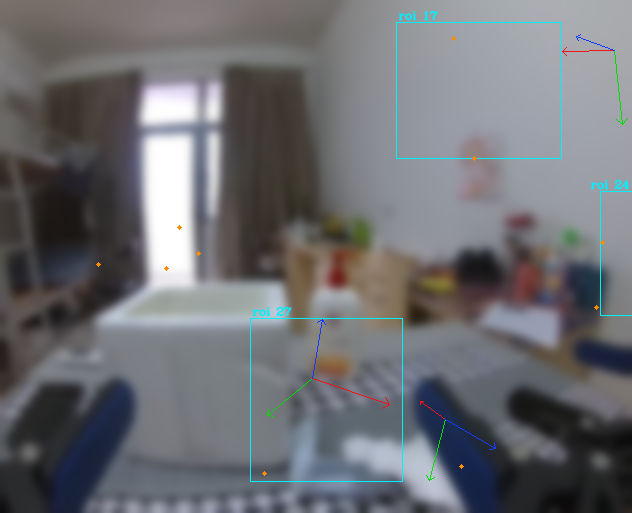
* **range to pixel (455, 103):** 5.1 ft
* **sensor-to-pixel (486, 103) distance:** 4.4 ft
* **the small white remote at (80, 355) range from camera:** 1.5 ft
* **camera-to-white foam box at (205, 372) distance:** 0.9 ft
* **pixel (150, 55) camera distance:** 10.4 ft
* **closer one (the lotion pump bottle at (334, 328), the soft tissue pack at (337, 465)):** the soft tissue pack
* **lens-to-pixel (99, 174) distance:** 9.5 ft
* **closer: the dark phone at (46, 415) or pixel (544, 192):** the dark phone at (46, 415)
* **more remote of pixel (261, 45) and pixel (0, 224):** pixel (261, 45)
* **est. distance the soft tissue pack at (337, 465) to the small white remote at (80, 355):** 1.6 ft
